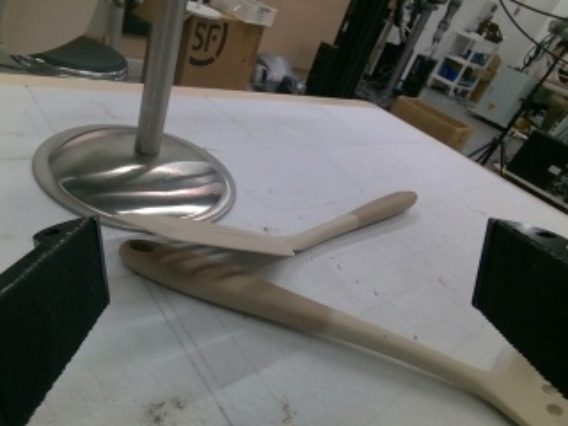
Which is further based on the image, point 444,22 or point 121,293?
point 444,22

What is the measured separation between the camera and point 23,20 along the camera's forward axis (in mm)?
176

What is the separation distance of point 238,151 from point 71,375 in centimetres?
26.7

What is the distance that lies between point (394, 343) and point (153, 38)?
23.4 cm

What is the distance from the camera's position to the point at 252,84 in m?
2.49

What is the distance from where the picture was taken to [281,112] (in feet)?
1.73

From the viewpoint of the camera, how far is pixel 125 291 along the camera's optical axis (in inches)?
7.70

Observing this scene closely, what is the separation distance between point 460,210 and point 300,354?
1.068 ft

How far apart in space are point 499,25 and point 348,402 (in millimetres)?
5206

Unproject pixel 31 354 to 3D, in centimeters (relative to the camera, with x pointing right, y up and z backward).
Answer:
(-4.2, -2.3, -6.0)

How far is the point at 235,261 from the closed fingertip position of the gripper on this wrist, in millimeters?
138

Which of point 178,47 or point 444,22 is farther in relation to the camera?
point 444,22

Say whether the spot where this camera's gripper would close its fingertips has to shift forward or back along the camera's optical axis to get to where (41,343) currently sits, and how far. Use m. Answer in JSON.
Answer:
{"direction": "back", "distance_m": 0.051}

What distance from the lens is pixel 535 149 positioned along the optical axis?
2866mm

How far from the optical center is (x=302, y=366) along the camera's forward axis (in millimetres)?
199

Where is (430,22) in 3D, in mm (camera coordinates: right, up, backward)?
(1342, 1759, -3649)

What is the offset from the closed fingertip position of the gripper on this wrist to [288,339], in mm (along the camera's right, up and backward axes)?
(2, -61, -95)

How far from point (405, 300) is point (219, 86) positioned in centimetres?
187.3

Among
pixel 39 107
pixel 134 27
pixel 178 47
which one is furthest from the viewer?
pixel 134 27

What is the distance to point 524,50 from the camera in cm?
425.2

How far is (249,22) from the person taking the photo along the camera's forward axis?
6.027ft

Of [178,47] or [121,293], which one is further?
[178,47]

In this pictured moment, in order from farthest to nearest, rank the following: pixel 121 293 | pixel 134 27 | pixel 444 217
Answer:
pixel 134 27, pixel 444 217, pixel 121 293

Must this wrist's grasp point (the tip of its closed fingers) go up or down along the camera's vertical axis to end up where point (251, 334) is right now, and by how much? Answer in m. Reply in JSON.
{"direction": "down", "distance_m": 0.057}

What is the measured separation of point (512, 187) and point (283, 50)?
2870 mm

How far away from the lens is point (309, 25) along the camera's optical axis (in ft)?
10.31

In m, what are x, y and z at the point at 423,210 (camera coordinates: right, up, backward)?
(0.146, 0.003, -0.418)
